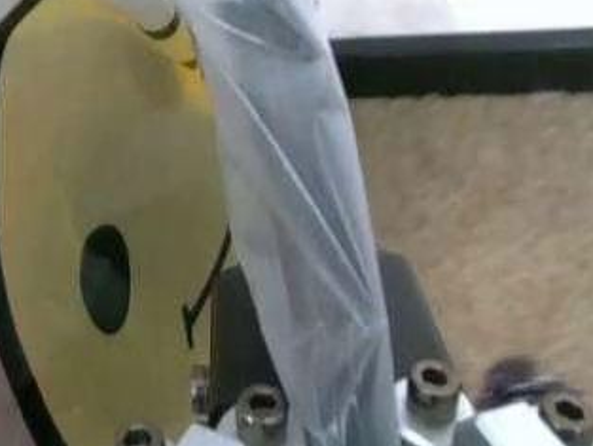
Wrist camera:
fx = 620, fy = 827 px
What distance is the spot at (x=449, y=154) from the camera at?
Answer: 47.4cm.
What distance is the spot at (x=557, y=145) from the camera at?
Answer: 46.6cm.
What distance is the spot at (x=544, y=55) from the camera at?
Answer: 45.2cm.
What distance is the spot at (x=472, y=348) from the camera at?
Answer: 42.8cm.
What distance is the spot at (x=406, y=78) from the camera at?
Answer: 47.8cm.
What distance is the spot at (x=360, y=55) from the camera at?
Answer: 46.5cm.
